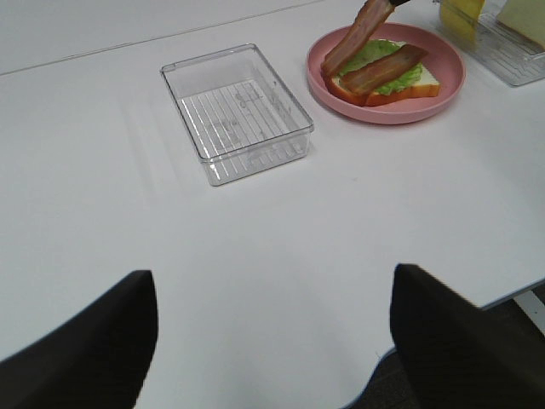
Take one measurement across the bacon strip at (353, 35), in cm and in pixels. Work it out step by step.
Actual size ≈ 2.7 cm
Endpoints: (348, 31), (364, 44)
Size in the image = √((364 − 348)² + (44 − 31)²) = 21 px
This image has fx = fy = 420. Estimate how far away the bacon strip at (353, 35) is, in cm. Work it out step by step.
Depth = focal length × actual size / size in the image = 420 × 2.7 / 21 = 54.0 cm
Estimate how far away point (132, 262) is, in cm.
41.4
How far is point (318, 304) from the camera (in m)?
0.379
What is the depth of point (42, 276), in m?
0.407
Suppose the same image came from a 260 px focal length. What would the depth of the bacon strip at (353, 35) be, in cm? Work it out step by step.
Depth = focal length × actual size / size in the image = 260 × 2.7 / 21 = 33.4 cm
